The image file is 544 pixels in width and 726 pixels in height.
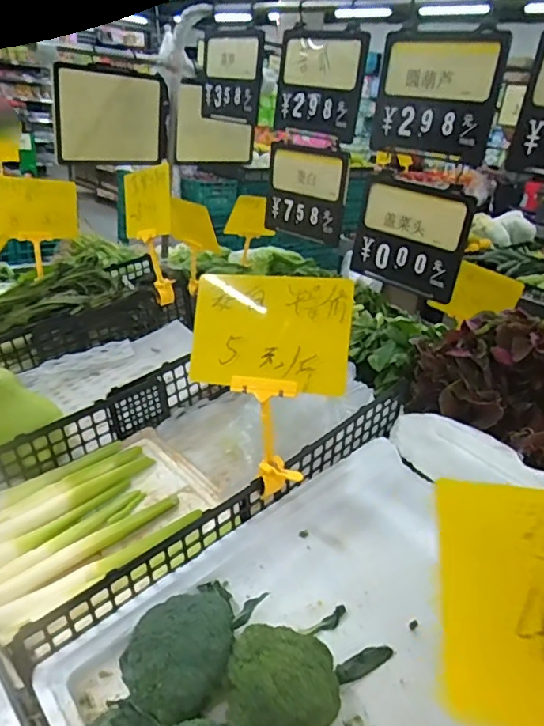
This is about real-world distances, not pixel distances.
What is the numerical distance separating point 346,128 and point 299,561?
0.860 meters

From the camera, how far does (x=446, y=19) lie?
959 millimetres

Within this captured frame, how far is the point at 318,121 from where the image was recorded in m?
1.199

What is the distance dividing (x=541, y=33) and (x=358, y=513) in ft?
2.548

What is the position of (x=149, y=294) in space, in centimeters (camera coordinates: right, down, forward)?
(-29.5, -16.4, 133.2)

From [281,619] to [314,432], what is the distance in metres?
0.305

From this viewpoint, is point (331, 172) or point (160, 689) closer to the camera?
point (160, 689)

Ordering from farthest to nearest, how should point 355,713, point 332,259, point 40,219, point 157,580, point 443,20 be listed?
point 332,259
point 40,219
point 443,20
point 157,580
point 355,713

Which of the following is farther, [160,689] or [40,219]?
[40,219]

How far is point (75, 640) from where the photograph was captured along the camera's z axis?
615mm

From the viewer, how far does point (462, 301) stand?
1611 millimetres

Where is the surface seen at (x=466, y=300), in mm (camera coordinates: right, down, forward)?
(559, -180, 1594)

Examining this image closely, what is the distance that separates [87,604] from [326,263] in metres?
1.826

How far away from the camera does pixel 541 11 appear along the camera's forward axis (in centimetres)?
84.1

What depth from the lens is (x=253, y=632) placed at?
0.535 meters

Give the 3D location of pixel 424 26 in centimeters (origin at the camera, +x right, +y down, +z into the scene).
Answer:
(27.0, -59.6, 98.4)

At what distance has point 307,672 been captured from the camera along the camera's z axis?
50.9 centimetres

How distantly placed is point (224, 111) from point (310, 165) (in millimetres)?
368

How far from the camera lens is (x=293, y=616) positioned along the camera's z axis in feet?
2.175

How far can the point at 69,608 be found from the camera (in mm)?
595

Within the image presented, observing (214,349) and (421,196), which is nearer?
(214,349)

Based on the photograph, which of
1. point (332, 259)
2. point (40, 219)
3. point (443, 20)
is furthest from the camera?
point (332, 259)

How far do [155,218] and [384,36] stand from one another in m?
0.600
